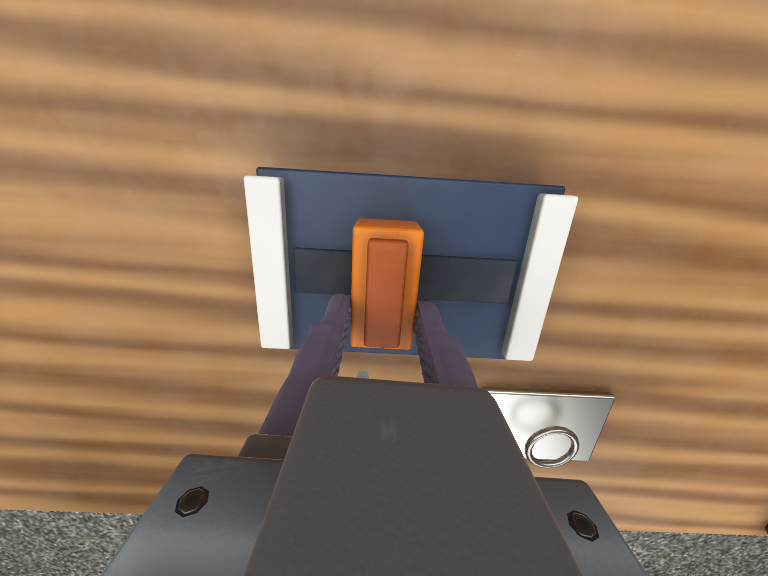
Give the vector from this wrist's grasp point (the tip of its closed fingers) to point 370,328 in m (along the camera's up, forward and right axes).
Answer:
(-0.008, -0.013, -0.007)

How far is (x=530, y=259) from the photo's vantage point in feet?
0.578

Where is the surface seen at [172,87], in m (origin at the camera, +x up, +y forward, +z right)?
(0.125, 0.180, -0.131)

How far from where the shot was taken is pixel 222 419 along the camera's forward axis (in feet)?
0.898

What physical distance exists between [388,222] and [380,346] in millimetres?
69

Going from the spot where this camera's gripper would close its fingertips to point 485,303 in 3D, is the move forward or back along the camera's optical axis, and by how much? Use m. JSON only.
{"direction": "forward", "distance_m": 0.026}

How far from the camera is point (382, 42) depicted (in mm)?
173

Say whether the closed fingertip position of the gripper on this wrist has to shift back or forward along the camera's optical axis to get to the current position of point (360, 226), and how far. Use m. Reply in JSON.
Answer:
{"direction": "back", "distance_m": 0.024}

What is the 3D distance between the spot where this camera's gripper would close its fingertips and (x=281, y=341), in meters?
0.077

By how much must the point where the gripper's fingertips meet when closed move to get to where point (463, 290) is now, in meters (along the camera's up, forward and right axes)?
(0.012, 0.020, 0.052)

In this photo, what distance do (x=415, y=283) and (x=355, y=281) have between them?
32 millimetres

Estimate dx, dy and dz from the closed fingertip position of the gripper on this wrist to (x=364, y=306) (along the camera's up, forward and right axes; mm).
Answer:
(3, -9, -10)

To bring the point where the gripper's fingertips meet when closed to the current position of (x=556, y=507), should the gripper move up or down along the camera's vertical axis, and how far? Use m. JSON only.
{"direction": "down", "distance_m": 0.027}

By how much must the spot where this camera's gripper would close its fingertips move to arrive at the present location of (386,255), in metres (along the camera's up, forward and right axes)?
(0.029, -0.027, 0.002)

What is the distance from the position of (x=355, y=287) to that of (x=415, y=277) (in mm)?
32

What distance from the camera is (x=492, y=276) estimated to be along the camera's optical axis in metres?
0.185

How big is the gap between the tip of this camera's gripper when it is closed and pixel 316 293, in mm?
49

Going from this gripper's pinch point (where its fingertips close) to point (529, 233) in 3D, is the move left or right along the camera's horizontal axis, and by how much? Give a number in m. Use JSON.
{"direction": "right", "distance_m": 0.089}

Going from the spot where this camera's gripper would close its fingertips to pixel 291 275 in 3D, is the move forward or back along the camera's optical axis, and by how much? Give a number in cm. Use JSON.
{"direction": "forward", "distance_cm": 1.9}

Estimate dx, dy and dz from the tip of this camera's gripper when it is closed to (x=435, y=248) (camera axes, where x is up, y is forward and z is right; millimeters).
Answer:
(38, 13, 33)
